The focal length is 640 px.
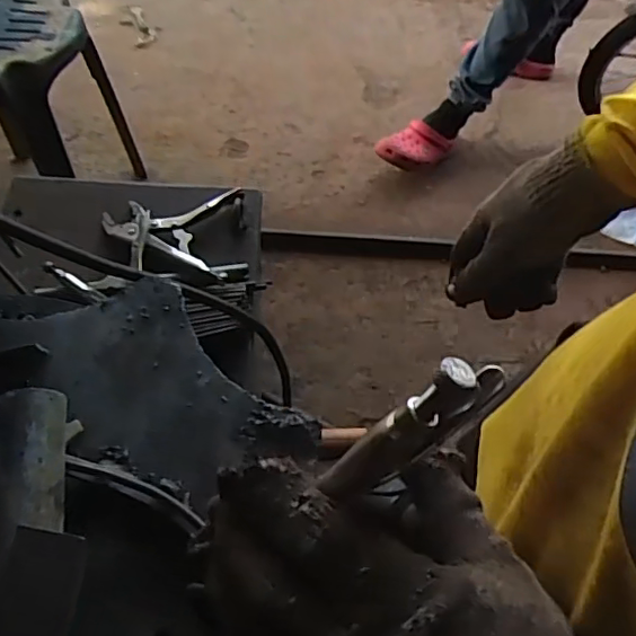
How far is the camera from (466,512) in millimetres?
264

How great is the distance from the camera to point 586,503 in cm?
23.6

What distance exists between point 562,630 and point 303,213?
4.305ft

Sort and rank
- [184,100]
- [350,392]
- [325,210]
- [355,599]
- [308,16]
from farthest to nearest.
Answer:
1. [308,16]
2. [184,100]
3. [325,210]
4. [350,392]
5. [355,599]

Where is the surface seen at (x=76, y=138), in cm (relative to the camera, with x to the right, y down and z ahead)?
(-58.7, -43.6, 154.8)

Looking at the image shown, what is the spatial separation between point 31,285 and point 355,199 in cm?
90.5

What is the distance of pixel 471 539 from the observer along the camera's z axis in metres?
0.26

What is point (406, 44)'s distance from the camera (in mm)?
1968

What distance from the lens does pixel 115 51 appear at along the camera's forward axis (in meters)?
1.78

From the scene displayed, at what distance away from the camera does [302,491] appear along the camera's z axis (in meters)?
0.23

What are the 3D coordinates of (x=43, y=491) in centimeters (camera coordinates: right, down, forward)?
(-12.7, 8.0, 29.5)

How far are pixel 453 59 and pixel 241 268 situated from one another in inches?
58.37

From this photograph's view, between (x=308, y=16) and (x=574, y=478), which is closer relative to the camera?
(x=574, y=478)

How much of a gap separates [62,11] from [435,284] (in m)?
0.88

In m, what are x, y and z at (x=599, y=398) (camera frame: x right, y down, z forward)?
(0.104, 0.030, 0.236)

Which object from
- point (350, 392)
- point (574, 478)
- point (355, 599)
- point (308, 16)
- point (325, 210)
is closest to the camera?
point (355, 599)

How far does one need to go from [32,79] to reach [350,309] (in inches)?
28.66

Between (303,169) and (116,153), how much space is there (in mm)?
456

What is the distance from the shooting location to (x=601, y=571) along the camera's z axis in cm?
22.2

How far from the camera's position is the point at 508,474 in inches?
12.25

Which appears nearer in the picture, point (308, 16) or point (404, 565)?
point (404, 565)

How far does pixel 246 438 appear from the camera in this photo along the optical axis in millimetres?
360

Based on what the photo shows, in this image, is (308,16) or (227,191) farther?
(308,16)
